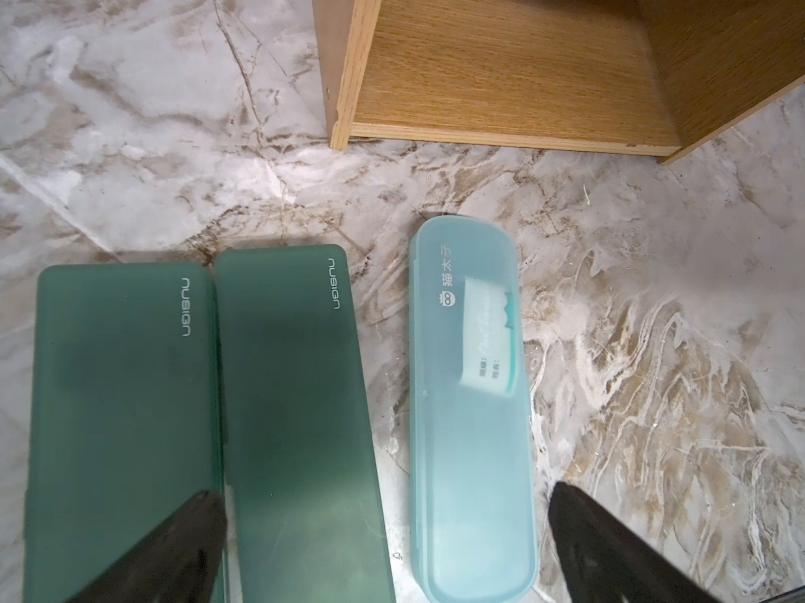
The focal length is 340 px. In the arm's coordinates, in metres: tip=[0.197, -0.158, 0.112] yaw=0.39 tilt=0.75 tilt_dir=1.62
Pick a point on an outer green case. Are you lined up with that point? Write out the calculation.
Outer green case: at (301, 468)
Spot straight below the gripper: (340, 457)
Error right in the image ≈ -0.019 m
Error up in the image ≈ -0.004 m
Image right, in the arm's axes = (cos(yaw), sin(yaw)) = (cos(0.39), sin(0.39)) = (0.925, 0.380)
Image up, in the arm's axes = (-sin(yaw), cos(yaw)) = (-0.380, 0.925)
Move = error right × image right + error up × image up = -0.019 × (0.925, 0.380) + (-0.004) × (-0.380, 0.925) = (-0.016, -0.011) m
Goal = tip + move = (0.197, -0.158) + (-0.016, -0.011) = (0.181, -0.169) m
Distance to move = √((-0.016)² + (-0.011)²) = 0.019 m
Lined up (within 0.02 m)? 0.019 < 0.02, so yes
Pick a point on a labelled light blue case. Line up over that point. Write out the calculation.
Labelled light blue case: at (472, 493)
Spot straight below the gripper: (340, 457)
Error right in the image ≈ 0.077 m
Error up in the image ≈ -0.022 m
Image right, in the arm's axes = (cos(yaw), sin(yaw)) = (cos(0.39), sin(0.39)) = (0.925, 0.380)
Image up, in the arm's axes = (-sin(yaw), cos(yaw)) = (-0.380, 0.925)
Move = error right × image right + error up × image up = 0.077 × (0.925, 0.380) + (-0.022) × (-0.380, 0.925) = (0.080, 0.009) m
Goal = tip + move = (0.197, -0.158) + (0.080, 0.009) = (0.277, -0.149) m
Distance to move = √(0.080² + 0.009²) = 0.081 m
Lined up before the move (within 0.02 m)? 0.081 ≥ 0.02, so no
